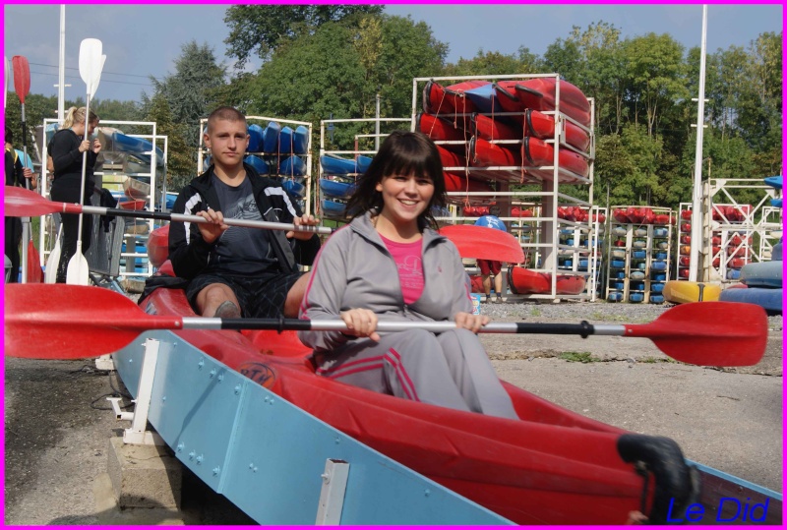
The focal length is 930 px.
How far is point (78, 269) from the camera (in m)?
7.40
